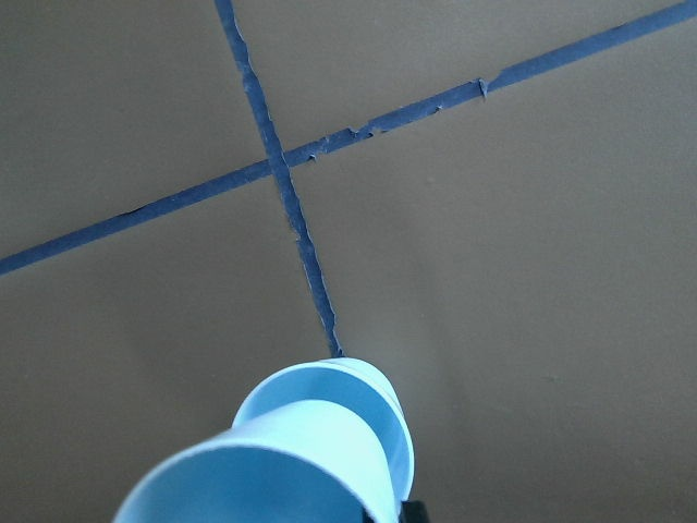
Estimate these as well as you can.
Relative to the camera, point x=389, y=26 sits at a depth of 11.6 in.
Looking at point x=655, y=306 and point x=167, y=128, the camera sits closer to point x=655, y=306.
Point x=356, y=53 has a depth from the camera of 11.6 in.
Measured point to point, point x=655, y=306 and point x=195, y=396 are 10.4 in apart.
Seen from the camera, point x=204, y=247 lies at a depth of 12.0 in.
